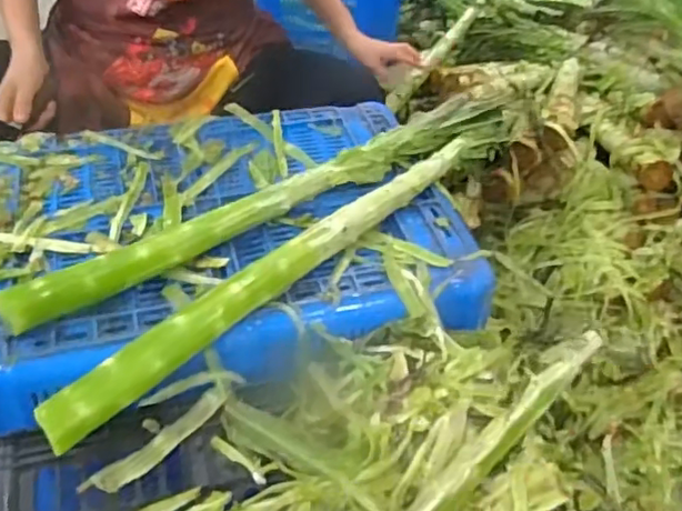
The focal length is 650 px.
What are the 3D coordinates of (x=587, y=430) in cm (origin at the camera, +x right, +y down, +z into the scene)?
(36.2, 25.8, 95.5)

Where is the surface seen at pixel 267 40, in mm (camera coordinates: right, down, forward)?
(-124, -361, 1089)

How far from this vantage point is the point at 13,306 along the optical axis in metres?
0.596

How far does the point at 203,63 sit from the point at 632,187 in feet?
2.369

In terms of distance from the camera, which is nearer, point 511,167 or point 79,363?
point 79,363

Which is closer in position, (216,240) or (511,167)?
(216,240)

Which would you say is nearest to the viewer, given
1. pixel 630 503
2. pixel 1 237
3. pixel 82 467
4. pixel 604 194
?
pixel 82 467

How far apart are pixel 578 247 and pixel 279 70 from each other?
56.1 centimetres

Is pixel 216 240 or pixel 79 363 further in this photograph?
pixel 216 240

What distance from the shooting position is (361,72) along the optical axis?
3.577 ft

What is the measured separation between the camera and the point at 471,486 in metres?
0.542

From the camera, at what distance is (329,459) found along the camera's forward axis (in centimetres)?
57.0

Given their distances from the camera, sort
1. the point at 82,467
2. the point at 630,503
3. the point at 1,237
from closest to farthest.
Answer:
the point at 82,467
the point at 1,237
the point at 630,503

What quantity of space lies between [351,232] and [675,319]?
654 millimetres

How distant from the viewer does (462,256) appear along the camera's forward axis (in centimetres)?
74.4

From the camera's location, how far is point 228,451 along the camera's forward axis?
58.3 centimetres

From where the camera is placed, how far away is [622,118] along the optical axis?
109.9cm

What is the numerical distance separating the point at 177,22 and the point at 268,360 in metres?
0.620

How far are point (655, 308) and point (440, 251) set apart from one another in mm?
522

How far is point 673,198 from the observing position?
104.3 cm

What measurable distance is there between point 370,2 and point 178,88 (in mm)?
631

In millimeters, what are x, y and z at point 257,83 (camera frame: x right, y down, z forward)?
(-139, -284, 1073)

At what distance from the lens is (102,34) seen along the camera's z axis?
1.010 meters
